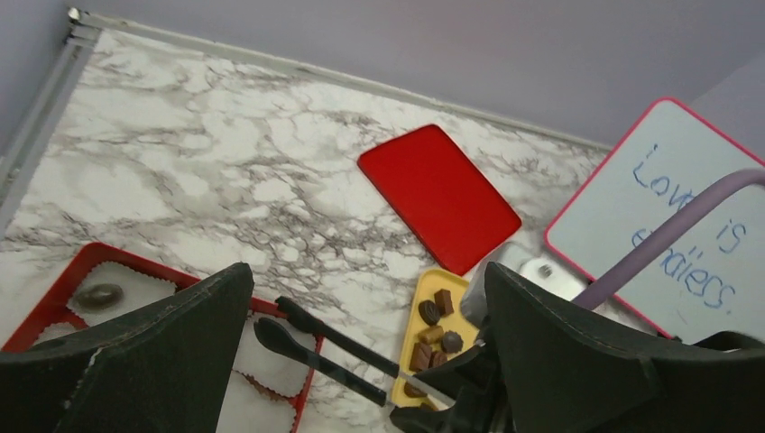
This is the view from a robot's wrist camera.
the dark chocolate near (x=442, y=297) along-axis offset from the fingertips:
18.2 cm.
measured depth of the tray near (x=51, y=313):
35.6 cm.
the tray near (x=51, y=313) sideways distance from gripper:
Left 30.0 cm.
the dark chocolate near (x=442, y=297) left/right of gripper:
Right.
